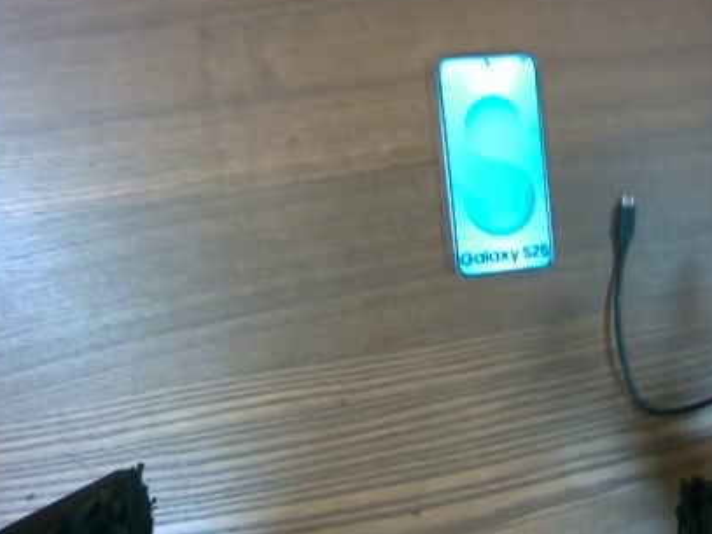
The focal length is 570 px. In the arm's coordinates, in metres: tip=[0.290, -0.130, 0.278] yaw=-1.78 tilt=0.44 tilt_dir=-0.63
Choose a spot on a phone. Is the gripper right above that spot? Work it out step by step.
Phone: pixel (492, 142)
Spot straight below the gripper: (342, 328)
Error right in the image ≈ 0.100 m
Error up in the image ≈ 0.127 m
Image right, in the arm's axes = (cos(yaw), sin(yaw)) = (cos(-1.78), sin(-1.78)) = (-0.208, -0.978)
Image up, in the arm's axes = (-sin(yaw), cos(yaw)) = (0.978, -0.208)
Move = error right * image right + error up * image up = 0.100 * (-0.208, -0.978) + 0.127 * (0.978, -0.208) = (0.103, -0.124) m
Goal = tip + move = (0.290, -0.130) + (0.103, -0.124) = (0.393, -0.254) m
Distance to move = sqrt(0.103^2 + (-0.124)^2) = 0.161 m
Lined up (within 0.02 m)? 0.161 >= 0.02, so no
